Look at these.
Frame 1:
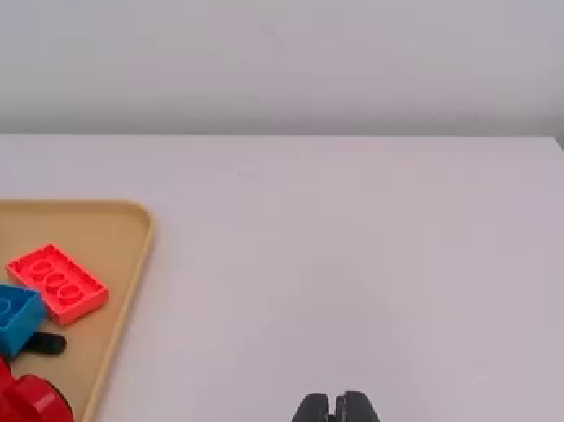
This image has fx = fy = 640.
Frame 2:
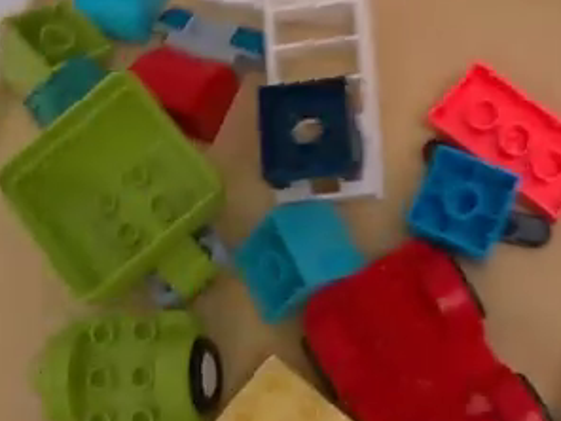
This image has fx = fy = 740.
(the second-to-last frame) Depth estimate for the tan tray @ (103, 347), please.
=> 0.357 m
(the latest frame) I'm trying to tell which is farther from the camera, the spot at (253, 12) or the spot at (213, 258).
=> The spot at (253, 12)
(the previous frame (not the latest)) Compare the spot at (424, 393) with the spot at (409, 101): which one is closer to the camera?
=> The spot at (424, 393)
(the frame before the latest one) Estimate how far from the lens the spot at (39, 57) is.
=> 0.568 m
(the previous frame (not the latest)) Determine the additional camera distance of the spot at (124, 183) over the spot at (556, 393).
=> 0.177 m
